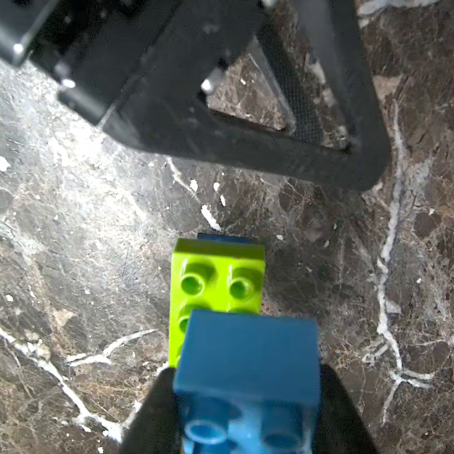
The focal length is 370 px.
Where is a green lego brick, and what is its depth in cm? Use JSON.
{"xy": [217, 270], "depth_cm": 12.5}
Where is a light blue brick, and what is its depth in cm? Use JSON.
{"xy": [247, 376], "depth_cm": 8.1}
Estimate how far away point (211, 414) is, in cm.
7.8
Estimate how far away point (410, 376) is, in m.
0.270
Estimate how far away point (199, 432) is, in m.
0.082
